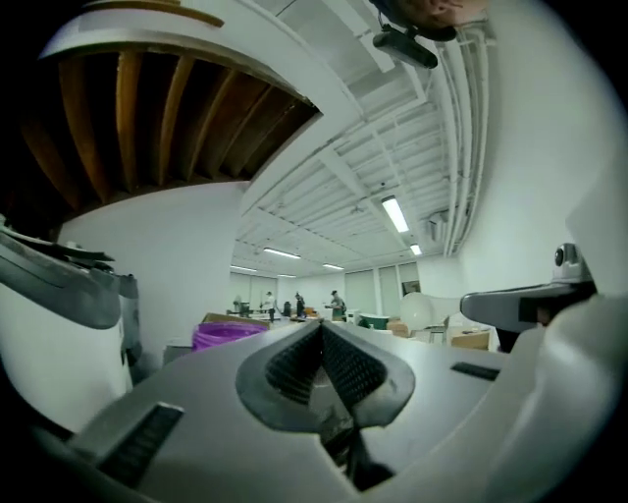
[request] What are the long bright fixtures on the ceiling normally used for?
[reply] Lighting the room
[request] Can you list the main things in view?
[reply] There is a gripper with dark ridged pads, a purple plastic item, cardboard boxes, some people in the background, ceiling lights, white pipes and exposed wooden beams.
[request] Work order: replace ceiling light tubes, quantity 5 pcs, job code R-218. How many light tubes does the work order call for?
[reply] 5 pcs
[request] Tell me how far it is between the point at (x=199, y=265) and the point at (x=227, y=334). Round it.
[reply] Roughly 4 feet
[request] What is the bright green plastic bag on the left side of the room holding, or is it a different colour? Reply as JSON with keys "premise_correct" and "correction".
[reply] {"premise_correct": false, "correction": "The plastic on the left side is purple, not bright green, and its contents can't be made out."}
